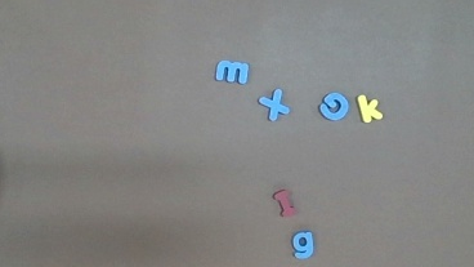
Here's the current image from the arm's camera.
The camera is 605 millimeters above the work surface.
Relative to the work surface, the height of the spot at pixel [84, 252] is 0 millimeters.
